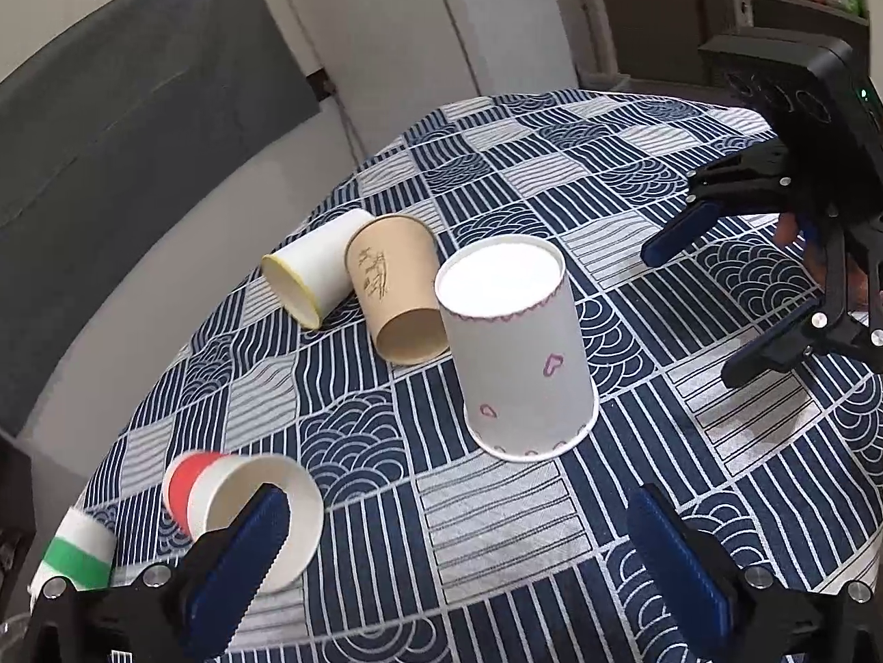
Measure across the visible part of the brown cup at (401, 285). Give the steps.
Physical span ≈ 10.2 cm
Endpoints: (378, 218), (427, 360)
Span in pixels = √((427 − 378)² + (360 − 218)²) = 150 px
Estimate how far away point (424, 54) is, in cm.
76.6
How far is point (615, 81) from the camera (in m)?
1.821
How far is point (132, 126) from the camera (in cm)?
59.3
